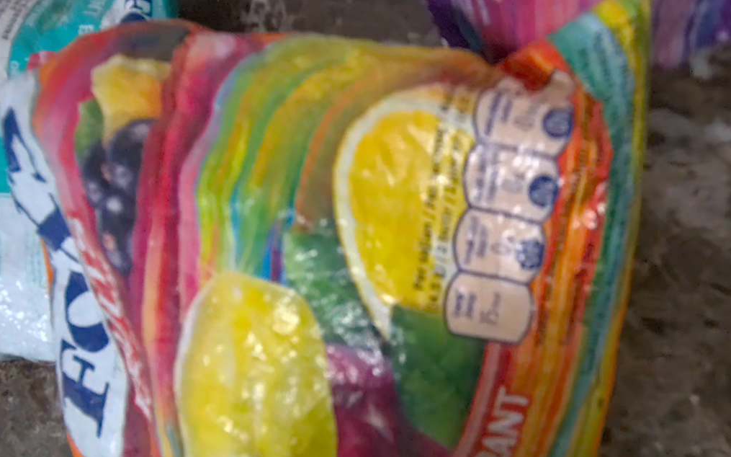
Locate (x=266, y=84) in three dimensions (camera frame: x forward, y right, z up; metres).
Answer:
(0.085, -0.014, 0.021)

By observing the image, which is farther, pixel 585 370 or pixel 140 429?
pixel 140 429

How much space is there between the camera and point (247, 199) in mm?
81

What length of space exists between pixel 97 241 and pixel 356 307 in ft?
0.163

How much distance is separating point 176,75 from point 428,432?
69 mm

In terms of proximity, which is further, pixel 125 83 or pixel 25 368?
pixel 25 368

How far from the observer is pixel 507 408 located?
0.226ft

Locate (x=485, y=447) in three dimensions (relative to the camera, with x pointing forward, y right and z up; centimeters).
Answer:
(7.1, 1.9, -3.2)

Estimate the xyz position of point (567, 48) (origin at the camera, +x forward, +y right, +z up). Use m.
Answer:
(0.069, 0.030, 0.025)

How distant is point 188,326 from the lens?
0.285ft

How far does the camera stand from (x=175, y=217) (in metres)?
0.088

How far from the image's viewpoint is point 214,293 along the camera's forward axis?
0.276ft

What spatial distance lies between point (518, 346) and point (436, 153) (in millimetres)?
29

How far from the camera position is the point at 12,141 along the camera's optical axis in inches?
4.46

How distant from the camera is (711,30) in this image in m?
0.068

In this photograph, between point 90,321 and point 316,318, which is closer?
point 316,318

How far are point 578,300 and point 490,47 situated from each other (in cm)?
4.2

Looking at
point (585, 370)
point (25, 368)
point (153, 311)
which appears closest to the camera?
point (585, 370)

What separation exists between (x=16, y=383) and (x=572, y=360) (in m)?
0.233

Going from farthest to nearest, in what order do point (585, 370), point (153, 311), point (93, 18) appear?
point (93, 18)
point (153, 311)
point (585, 370)

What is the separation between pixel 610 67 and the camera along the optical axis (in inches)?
2.63

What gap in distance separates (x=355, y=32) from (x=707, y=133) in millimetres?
91

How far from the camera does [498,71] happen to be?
0.074m
